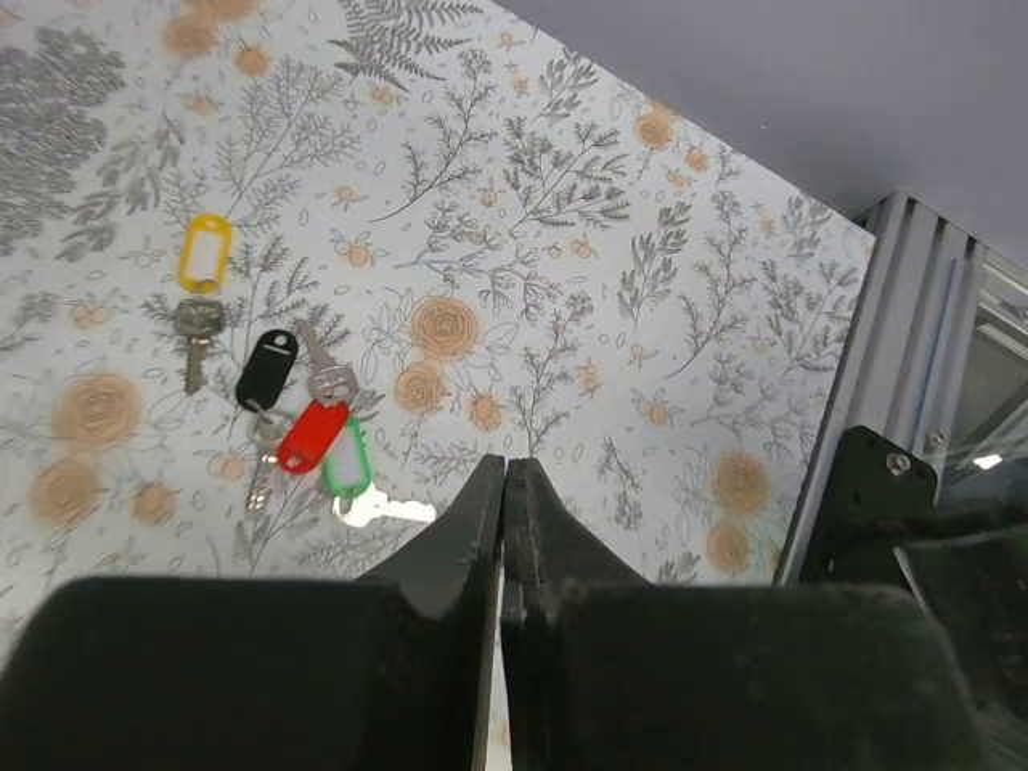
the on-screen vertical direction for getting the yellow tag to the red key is down
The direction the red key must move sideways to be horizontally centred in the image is right.
